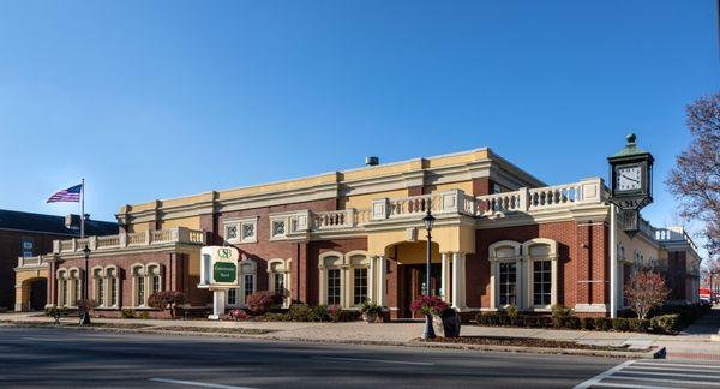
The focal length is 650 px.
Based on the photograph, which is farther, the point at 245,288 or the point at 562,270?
the point at 245,288

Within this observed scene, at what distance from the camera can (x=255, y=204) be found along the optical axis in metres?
38.2

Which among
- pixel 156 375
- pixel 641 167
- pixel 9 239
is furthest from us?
pixel 9 239

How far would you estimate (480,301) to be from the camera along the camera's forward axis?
26109 millimetres

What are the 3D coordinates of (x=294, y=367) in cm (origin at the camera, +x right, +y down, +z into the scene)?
(-133, 353, 1319)

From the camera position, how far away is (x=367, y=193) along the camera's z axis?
33.9 metres

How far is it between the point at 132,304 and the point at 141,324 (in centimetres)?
993

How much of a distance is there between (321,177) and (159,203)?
47.2 feet

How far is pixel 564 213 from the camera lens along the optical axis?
949 inches

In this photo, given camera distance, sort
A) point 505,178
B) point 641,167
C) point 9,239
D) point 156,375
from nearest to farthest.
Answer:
point 156,375 < point 641,167 < point 505,178 < point 9,239

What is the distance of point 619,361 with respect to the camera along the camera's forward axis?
1510cm

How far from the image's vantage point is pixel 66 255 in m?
45.0

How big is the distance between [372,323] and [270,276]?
9498 millimetres

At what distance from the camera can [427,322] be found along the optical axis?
2058 centimetres

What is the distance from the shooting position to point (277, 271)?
34.7 metres

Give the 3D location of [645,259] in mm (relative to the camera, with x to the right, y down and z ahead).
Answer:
(13791, 3165, 31328)

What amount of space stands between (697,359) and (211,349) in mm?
12445

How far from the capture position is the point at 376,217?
2845 centimetres

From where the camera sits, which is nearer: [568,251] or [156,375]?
[156,375]

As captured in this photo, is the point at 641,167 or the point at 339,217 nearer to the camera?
the point at 641,167

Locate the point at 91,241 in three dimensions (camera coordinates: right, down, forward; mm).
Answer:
(-17968, 3176, 43375)

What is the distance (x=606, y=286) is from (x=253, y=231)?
20.6 m

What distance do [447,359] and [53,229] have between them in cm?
5878
